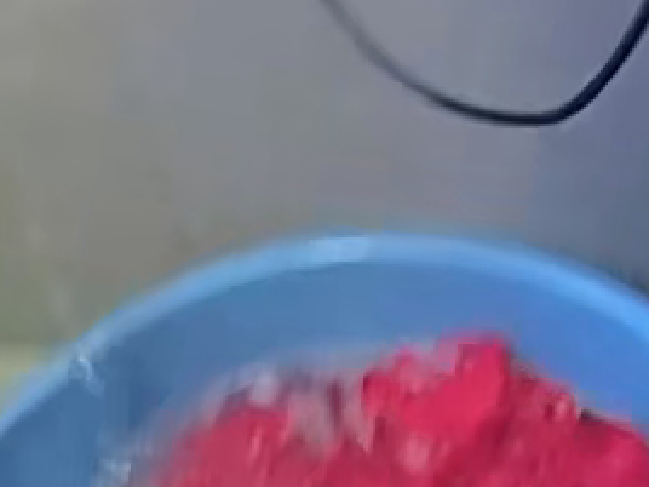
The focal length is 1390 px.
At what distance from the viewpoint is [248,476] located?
0.849 meters

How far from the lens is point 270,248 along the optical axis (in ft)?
2.806

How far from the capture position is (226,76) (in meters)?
0.781

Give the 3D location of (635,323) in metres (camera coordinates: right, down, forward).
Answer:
(0.183, 0.047, 0.808)

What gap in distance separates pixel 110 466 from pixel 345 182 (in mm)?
216

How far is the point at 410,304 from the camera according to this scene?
0.869m

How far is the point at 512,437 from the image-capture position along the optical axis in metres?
0.840

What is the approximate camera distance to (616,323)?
2.684ft

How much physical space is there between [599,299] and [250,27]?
25.9cm

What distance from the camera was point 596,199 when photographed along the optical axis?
829mm

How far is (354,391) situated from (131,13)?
276mm

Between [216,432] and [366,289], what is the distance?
12.7 centimetres

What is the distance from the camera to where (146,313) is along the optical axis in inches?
32.90

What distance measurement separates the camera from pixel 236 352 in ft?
2.811

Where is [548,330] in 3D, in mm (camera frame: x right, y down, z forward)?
(137, 53, 849)

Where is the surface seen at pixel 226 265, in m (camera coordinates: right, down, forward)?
(-0.059, 0.013, 0.853)

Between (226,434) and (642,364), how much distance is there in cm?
25.6

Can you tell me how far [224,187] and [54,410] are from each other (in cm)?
16.2
